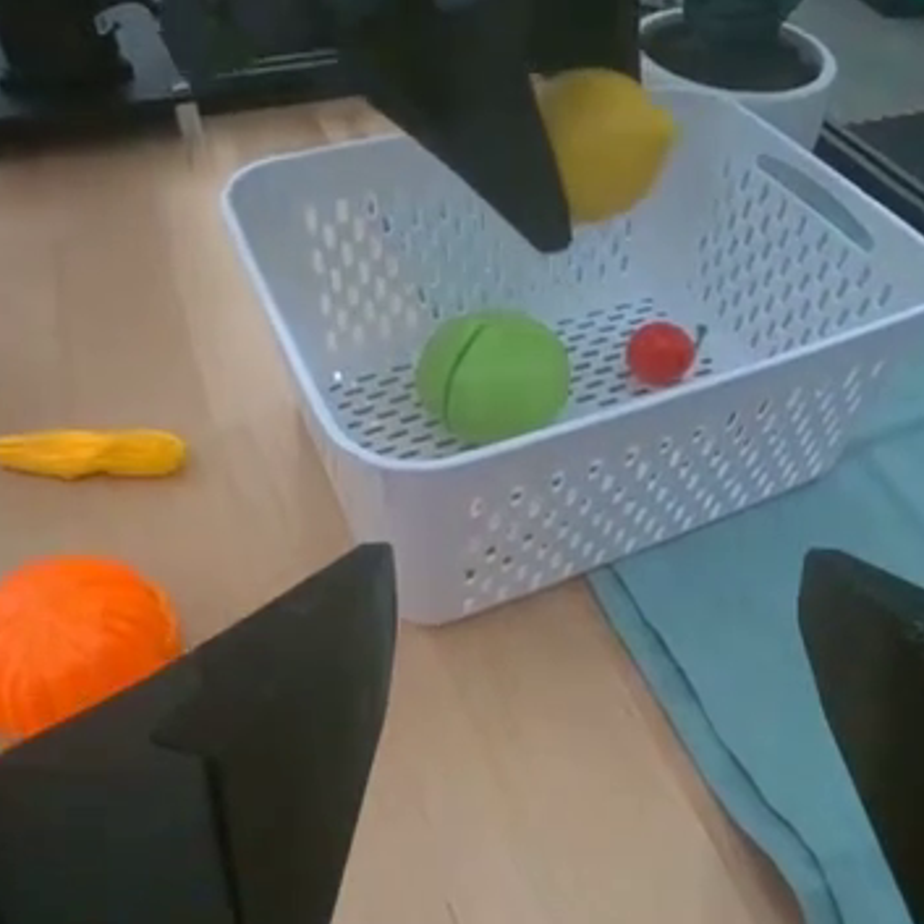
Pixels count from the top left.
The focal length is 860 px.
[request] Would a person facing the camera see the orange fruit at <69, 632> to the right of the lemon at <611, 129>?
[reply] yes
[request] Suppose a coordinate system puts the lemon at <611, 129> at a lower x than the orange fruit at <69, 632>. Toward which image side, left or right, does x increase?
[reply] left
